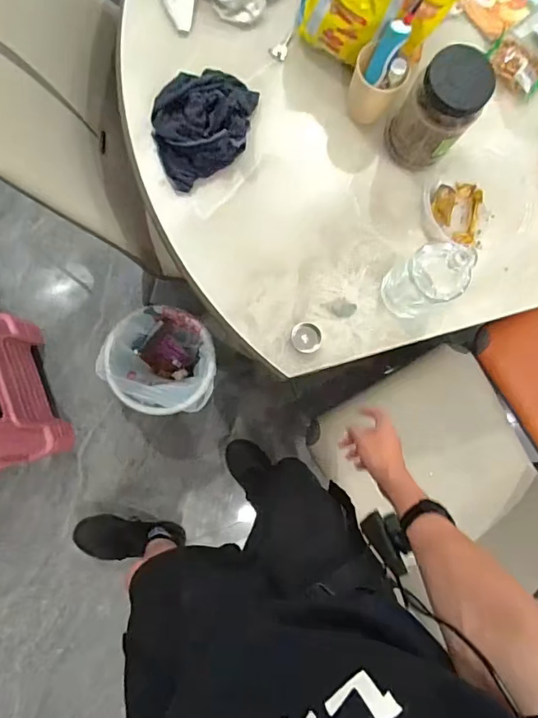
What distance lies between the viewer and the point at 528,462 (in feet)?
3.49

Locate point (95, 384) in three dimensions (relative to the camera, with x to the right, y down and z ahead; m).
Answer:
(-0.523, 0.078, 1.437)

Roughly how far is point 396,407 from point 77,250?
105.0cm

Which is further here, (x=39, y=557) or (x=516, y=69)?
(x=39, y=557)

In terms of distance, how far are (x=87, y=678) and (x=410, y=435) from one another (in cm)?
112.3

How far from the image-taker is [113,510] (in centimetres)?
138.8

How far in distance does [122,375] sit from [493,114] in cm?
96.6

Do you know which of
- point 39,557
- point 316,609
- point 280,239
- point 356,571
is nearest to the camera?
point 316,609

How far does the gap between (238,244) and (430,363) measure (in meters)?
0.57

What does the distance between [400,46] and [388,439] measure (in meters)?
0.54

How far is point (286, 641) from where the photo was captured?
1.288 ft

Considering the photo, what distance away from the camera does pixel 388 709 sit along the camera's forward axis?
0.899ft

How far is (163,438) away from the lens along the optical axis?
1424 millimetres

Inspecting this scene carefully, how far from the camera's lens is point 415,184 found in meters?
0.77

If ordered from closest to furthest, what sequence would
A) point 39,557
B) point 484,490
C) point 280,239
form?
point 280,239 → point 484,490 → point 39,557

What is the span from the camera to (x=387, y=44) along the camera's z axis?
2.206 feet

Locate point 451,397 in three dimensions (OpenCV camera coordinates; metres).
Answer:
(0.413, 0.087, 1.078)

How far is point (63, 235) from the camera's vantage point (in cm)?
146.3

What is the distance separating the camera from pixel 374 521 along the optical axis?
0.53m

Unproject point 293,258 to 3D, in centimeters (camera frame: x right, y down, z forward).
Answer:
(3.8, -15.6, 74.4)

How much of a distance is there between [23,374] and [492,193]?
1128mm

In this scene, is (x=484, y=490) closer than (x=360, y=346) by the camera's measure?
No
